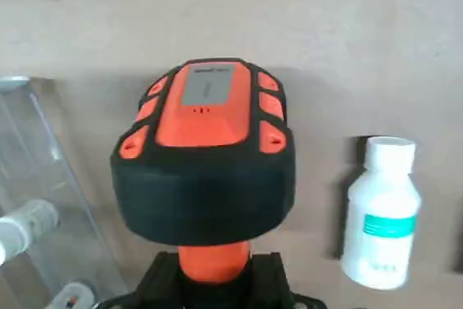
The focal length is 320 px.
Determine the length of the white bottle near <383, 197>. (Unit: centimetres) -> 10.4
What is the depth value of the white bottle near <383, 197>? (Unit: centimetres) -> 20.5
